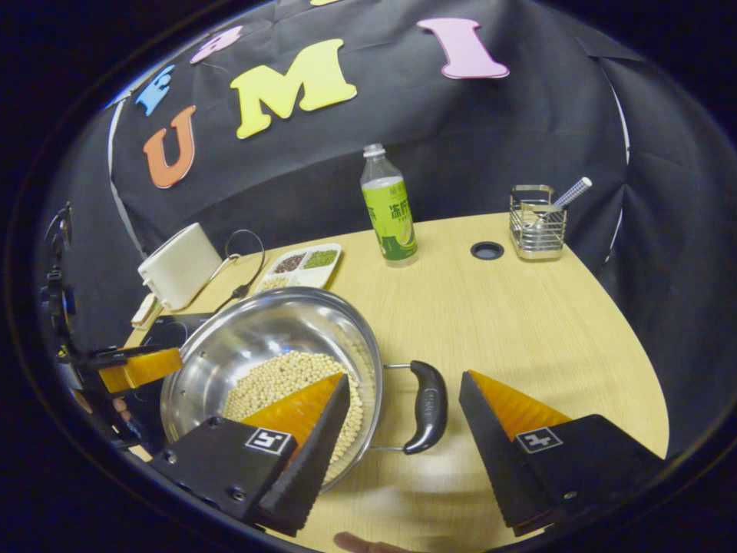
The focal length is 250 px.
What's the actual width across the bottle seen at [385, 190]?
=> 59 millimetres
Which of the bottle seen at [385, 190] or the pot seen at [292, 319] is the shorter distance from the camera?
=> the pot
